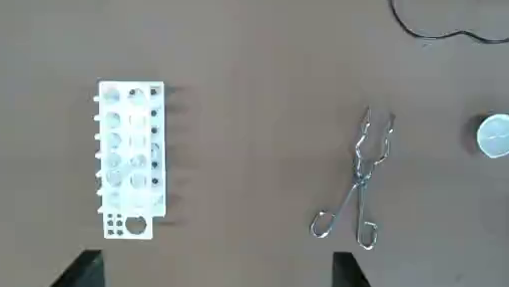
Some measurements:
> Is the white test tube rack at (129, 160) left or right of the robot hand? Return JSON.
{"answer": "left"}
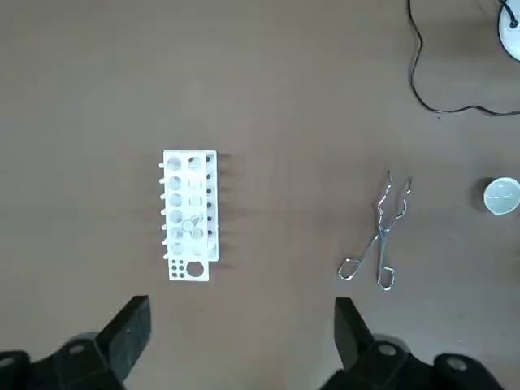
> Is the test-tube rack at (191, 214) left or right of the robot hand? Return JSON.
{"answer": "left"}
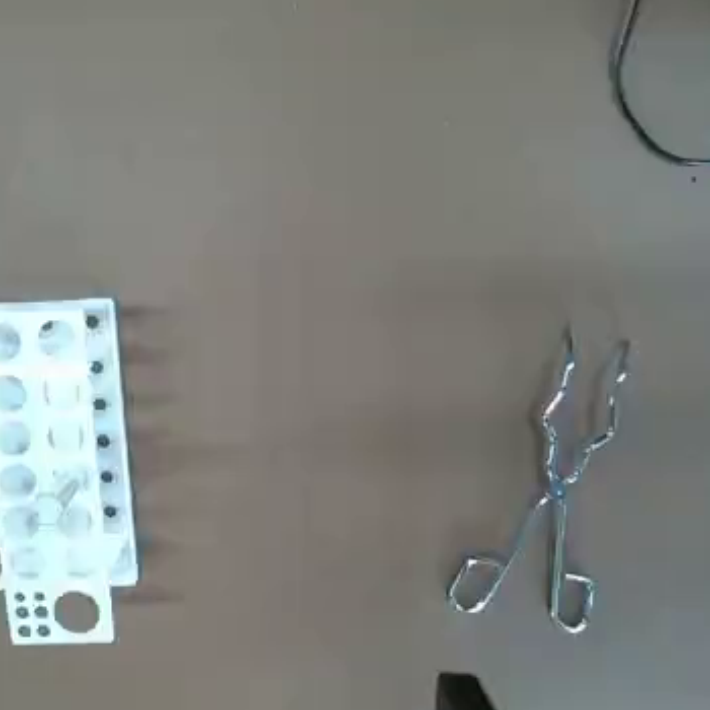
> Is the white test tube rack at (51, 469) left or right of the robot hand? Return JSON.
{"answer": "left"}
